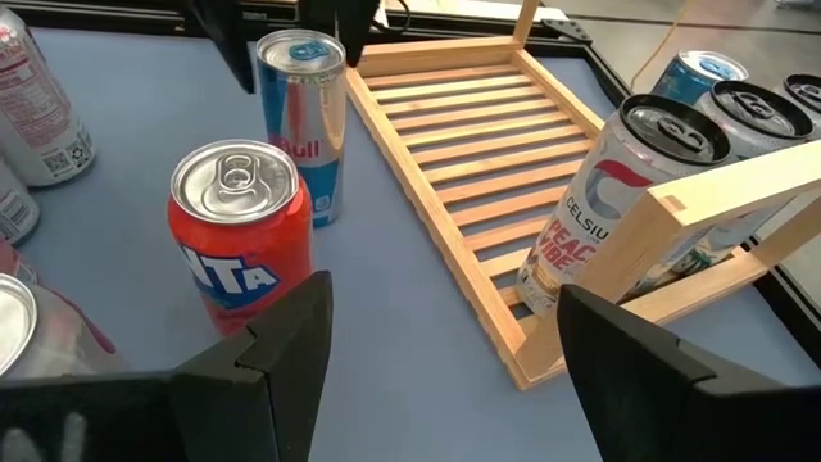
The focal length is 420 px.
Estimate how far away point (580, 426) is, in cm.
26.3
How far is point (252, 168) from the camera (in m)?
0.193
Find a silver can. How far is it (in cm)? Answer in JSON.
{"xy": [662, 143], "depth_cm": 19.6}
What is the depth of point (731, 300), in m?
0.350
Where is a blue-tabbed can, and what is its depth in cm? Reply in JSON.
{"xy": [697, 69], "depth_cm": 30.4}
